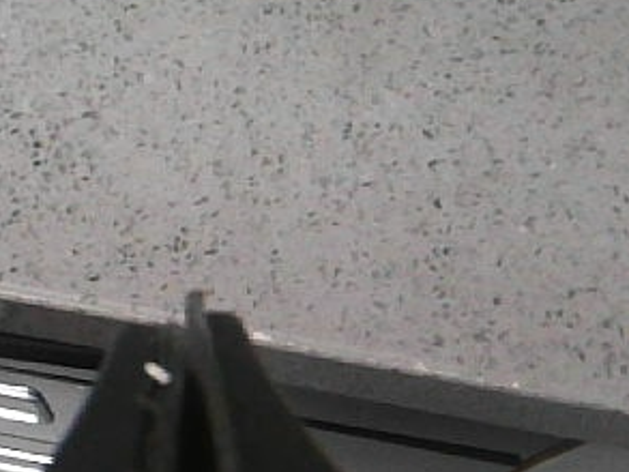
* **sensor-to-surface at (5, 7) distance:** 29.0 cm
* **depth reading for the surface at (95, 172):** 27.7 cm
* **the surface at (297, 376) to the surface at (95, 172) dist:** 7.5 cm
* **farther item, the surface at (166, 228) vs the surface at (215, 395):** the surface at (166, 228)
